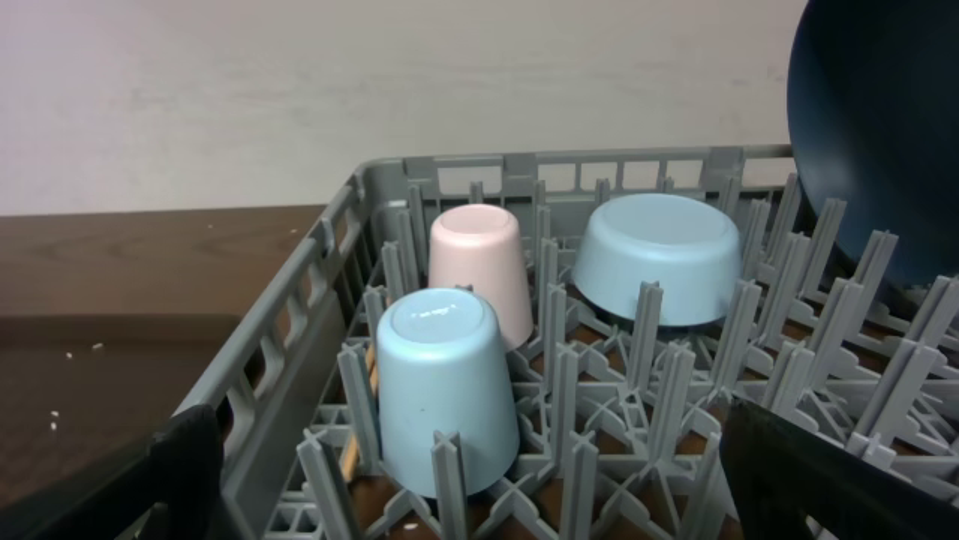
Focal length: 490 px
[request] State whether the light blue cup at (441, 354) appears left or right of the gripper.
[reply] Pretty sure it's left.
[request] Fingertips: closer than 0.099 m to the pink cup at (474, 234)? (yes/no)
[reply] no
[request] if the hand moves 0.3 m straight ahead, does it still fall short of the light blue cup at (441, 354)
(yes/no)
[reply] no
